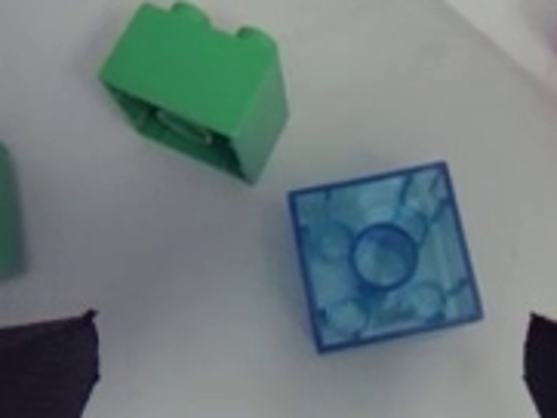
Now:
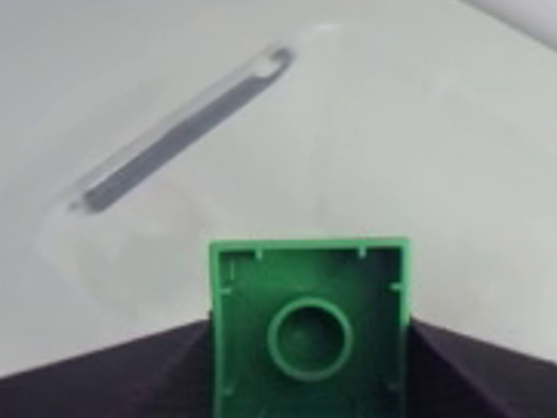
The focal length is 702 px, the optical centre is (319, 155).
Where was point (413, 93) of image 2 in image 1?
out of view
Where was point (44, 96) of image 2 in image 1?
out of view
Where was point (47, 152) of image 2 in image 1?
out of view
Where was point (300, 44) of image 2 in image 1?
out of view
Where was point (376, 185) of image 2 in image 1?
out of view
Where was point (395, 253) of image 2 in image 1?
moved
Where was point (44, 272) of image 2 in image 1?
out of view
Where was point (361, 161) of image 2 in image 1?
out of view
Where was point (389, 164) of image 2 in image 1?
out of view
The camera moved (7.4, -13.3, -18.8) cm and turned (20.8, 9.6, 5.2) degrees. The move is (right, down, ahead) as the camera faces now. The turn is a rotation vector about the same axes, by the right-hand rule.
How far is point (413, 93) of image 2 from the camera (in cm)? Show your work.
Same point in image 1: out of view, so can't triangulate
Depth by eye ≈ 31.6 cm
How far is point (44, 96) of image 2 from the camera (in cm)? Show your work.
Same point in image 1: out of view, so can't triangulate
Depth by eye ≈ 52.3 cm
